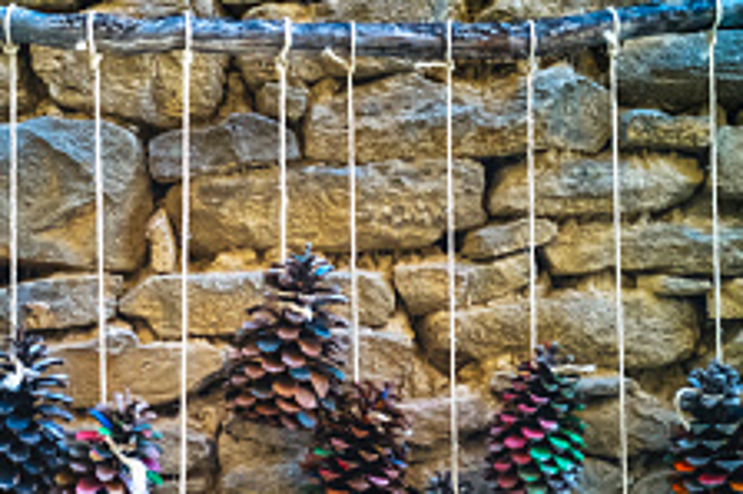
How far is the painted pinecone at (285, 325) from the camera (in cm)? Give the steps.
Edge pixels: (308, 245), (270, 425)
True span ≈ 12.4 cm
Apparent span = √((308 - 270)² + (425 - 245)²) = 184 px
Focal length ≈ 1050 px
Distance = focal length × true span / apparent span = 1050 × 12.4 / 184 = 70.8 cm
